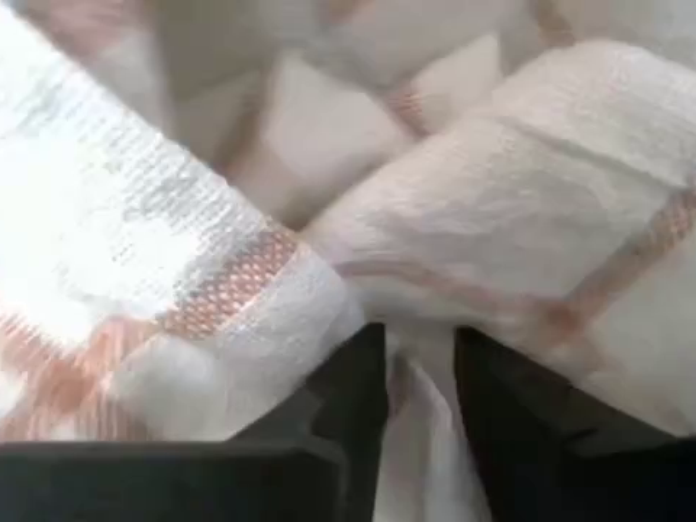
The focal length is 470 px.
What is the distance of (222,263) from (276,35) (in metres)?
0.06

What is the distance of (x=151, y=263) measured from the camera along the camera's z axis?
98 millimetres

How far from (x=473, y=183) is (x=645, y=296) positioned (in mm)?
43

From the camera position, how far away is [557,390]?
0.07 meters

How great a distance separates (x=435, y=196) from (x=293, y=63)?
5.0 centimetres

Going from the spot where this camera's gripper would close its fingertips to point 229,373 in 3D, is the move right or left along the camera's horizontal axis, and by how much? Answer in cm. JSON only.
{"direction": "left", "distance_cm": 4.2}

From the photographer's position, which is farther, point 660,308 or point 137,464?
point 660,308

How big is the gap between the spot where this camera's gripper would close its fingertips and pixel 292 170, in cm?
5.0

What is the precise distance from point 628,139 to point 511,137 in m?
0.02

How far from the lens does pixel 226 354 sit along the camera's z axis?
0.321 feet

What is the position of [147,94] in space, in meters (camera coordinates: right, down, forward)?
(-0.045, -0.038, 0.110)

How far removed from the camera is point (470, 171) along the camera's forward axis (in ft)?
0.30

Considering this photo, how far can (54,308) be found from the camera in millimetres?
103

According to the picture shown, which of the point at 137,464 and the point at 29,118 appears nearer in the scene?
the point at 137,464

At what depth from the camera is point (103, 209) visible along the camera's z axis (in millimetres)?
98

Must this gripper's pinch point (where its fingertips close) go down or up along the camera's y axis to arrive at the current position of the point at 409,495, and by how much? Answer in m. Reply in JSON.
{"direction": "down", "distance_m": 0.030}

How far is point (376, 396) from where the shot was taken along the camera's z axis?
0.272 feet

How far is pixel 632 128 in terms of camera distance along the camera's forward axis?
0.09 m

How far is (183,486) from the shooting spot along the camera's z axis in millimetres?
37

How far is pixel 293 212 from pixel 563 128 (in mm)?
59

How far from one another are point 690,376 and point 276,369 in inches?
3.35

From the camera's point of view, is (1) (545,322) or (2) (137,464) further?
(1) (545,322)

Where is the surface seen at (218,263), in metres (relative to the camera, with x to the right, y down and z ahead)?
(-0.026, 0.000, 0.096)

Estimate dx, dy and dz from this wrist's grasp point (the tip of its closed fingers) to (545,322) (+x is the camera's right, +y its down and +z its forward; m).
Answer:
(0.024, -0.006, -0.010)

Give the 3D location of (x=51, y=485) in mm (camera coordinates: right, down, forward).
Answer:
(-23, 17, 38)
